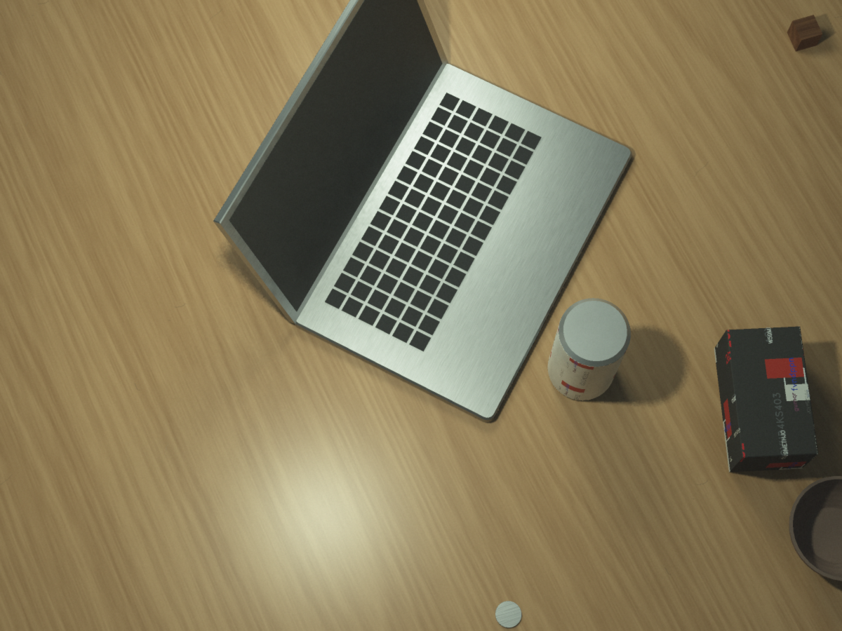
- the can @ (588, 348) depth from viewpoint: 4.3 feet
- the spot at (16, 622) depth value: 4.4 feet
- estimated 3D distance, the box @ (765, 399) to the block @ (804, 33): 1.4 feet
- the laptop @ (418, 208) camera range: 4.9 feet
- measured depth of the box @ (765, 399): 4.5 feet
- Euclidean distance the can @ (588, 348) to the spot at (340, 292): 0.9 feet
